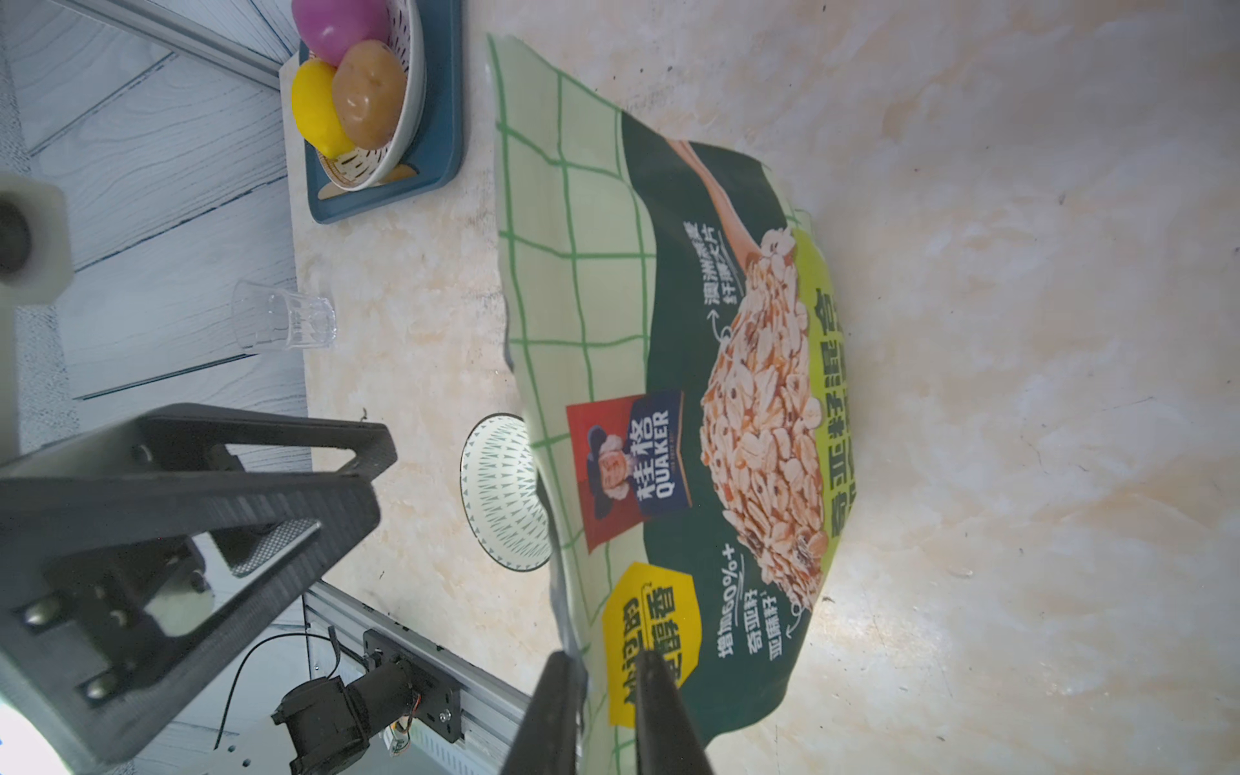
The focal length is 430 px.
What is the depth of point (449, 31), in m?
0.397
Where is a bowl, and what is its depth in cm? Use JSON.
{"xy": [359, 170], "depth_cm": 46.7}
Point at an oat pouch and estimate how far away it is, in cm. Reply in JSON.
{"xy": [678, 340], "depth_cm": 12.0}
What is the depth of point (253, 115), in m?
0.608
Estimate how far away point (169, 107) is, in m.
0.560
